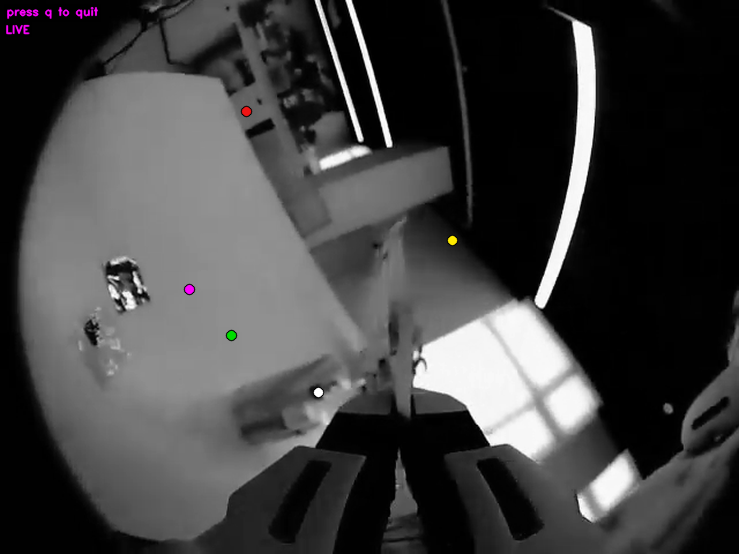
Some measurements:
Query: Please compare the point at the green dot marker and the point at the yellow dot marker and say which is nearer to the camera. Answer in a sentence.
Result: The point at the green dot marker is closest.
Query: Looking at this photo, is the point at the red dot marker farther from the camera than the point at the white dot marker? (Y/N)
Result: Y
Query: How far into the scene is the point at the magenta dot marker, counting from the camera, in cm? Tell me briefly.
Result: Looks like 27.1 cm.
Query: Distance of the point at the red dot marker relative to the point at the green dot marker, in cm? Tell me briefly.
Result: Roughly 208.1 cm in a straight line.
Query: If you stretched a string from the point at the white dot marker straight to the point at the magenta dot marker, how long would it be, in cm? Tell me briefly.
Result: Looks like 24.6 cm.
